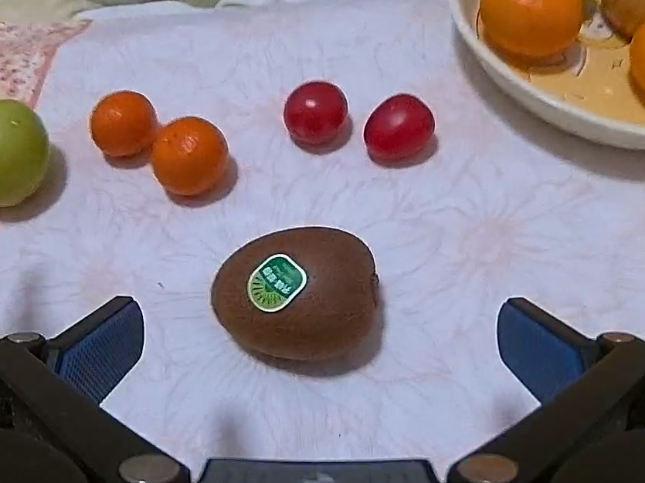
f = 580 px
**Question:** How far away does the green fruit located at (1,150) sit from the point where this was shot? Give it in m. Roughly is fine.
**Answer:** 0.25 m

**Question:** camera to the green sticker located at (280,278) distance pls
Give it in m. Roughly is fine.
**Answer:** 0.20 m

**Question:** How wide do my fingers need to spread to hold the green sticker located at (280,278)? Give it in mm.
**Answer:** 21 mm

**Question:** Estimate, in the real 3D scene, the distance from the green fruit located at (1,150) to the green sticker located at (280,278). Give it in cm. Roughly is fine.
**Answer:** 16 cm

